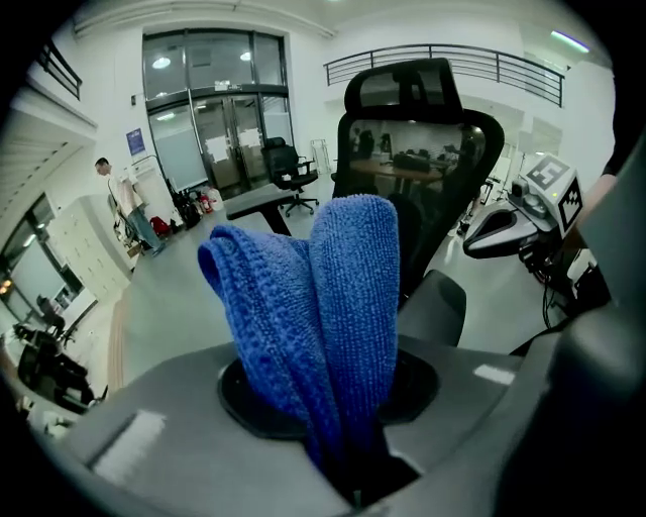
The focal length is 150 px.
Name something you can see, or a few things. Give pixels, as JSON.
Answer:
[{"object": "person", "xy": [120, 197]}]

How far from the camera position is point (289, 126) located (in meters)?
3.541

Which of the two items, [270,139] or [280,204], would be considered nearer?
[280,204]

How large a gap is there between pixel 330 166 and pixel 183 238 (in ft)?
15.507

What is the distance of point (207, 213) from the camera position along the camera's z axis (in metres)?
2.707

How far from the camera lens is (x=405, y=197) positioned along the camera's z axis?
391mm

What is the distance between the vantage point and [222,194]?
3.104 meters

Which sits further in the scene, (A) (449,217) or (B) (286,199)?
(B) (286,199)

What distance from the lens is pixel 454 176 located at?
27.8 centimetres

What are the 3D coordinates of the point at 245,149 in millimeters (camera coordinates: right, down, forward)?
(-1923, -2546, 3012)

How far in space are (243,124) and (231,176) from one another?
1284 millimetres

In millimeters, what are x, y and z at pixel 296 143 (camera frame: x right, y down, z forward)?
(-838, -3210, 3789)

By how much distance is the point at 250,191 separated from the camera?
3.563m

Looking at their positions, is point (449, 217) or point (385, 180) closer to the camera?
point (449, 217)

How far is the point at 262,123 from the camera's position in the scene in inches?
116.56

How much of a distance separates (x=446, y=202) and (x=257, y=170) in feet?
14.191

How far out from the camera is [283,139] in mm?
2017

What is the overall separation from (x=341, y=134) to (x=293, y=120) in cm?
449.8
